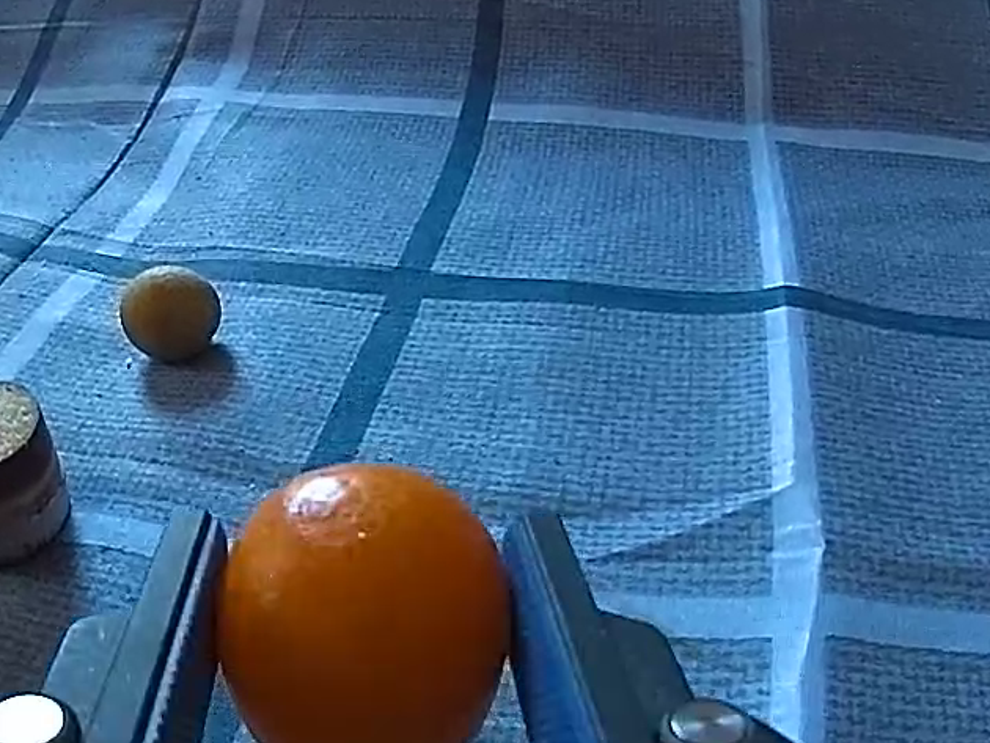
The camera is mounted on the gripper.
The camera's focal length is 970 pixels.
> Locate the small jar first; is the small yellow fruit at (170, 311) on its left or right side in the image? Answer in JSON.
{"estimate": "right"}
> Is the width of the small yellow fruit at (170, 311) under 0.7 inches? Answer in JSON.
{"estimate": false}
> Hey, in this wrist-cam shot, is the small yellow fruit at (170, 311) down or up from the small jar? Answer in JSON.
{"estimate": "up"}
